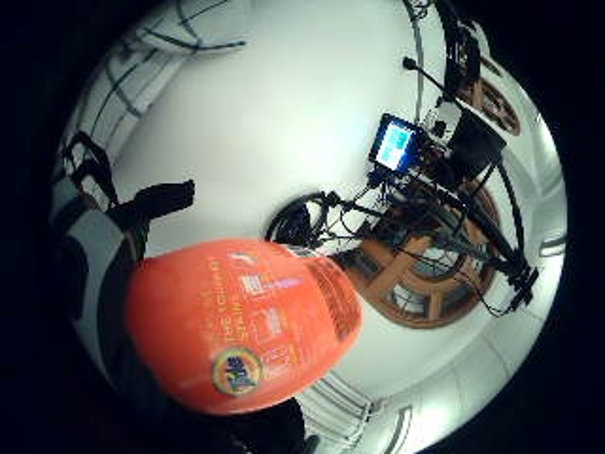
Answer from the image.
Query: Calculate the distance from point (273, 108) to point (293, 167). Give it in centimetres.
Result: 8.3
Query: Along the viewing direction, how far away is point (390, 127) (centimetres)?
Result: 25.1
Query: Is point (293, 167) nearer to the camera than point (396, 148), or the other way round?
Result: point (293, 167)
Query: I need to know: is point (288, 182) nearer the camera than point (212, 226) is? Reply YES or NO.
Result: NO
